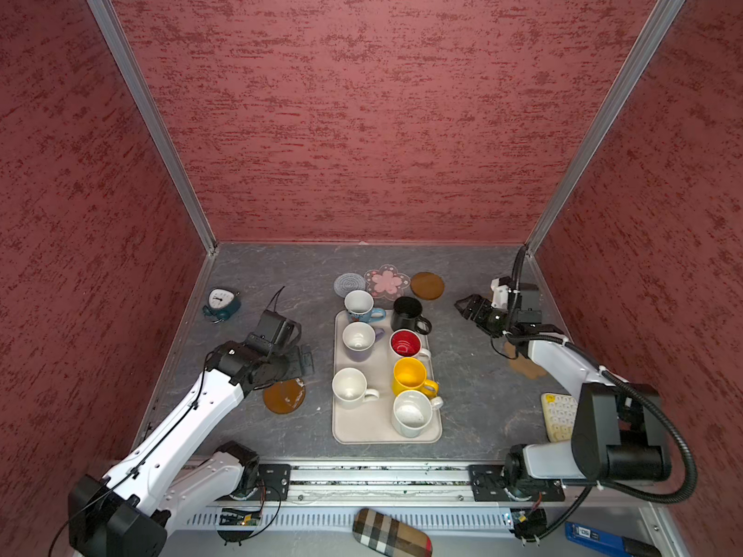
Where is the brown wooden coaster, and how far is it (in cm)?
(427, 286), 111.7 cm
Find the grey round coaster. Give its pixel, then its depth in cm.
(344, 283), 111.9 cm
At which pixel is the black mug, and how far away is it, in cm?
(406, 309), 95.4 cm
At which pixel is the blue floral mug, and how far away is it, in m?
(358, 303), 1.002 m
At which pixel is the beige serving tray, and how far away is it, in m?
(388, 392), 0.877 m
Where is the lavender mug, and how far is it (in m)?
(359, 339), 0.973 m
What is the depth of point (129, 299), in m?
0.84
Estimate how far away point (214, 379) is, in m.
0.51
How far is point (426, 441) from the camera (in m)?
0.81
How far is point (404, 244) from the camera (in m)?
1.25
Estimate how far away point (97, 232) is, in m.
0.73
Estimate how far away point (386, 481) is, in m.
0.77
